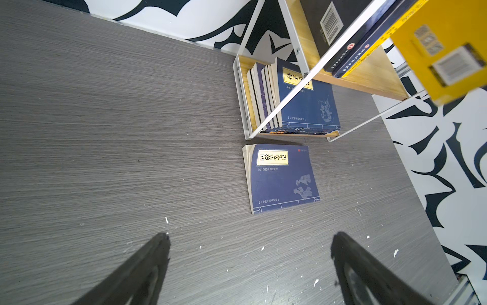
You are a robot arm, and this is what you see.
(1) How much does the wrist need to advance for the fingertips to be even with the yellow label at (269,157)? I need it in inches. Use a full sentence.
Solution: Only counting the approach direction, the yellow label at (269,157) is forward of the fingertip plane by 10.2 inches.
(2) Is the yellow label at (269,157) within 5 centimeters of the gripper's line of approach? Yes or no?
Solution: no
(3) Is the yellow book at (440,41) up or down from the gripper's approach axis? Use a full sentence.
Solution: For pointing at the yellow book at (440,41), the required vertical shift in the gripper's own frame is up.
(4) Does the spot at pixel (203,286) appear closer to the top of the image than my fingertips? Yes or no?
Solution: No.
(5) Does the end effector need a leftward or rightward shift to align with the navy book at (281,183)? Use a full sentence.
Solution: Measured against the claw, the navy book at (281,183) lies right.
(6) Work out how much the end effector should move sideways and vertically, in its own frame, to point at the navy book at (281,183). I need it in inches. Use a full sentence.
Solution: To line the gripper up with the navy book at (281,183) in its own frame, it should move 2.9 inches to the right and 5.9 inches down.
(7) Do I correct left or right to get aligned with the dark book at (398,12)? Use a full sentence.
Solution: Aligning the TCP with the dark book at (398,12) requires a shift to the right.
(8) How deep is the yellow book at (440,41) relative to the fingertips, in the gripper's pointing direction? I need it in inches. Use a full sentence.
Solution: The remaining forward travel before the fingers are even with the yellow book at (440,41) is 6.9 inches.
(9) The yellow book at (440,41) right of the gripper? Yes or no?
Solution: yes
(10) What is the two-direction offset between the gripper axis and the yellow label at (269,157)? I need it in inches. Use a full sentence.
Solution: The sideways and vertical offset from the gripper's axis to the yellow label at (269,157) is 1.9 inches to the right and 3.9 inches down.
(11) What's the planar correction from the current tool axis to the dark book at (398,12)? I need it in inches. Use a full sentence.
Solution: In the gripper frame, pointing the fingers straight at the dark book at (398,12) calls for a shift of 5.7 inches to the right and 4.8 inches up.
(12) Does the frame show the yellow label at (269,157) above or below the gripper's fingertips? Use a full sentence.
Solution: In the frame, the yellow label at (269,157) is above the gripper's fingertips.
